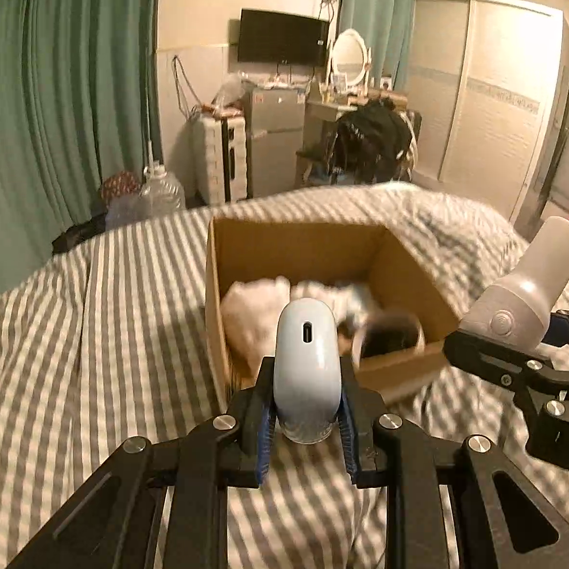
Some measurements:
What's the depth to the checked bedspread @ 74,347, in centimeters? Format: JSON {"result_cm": 25.3}
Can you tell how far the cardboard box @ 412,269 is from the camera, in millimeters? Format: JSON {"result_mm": 320}
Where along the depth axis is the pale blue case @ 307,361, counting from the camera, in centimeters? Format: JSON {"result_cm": 8.9}
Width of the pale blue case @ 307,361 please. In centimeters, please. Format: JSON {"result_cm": 2.1}
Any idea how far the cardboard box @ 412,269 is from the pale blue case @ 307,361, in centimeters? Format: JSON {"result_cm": 26.5}
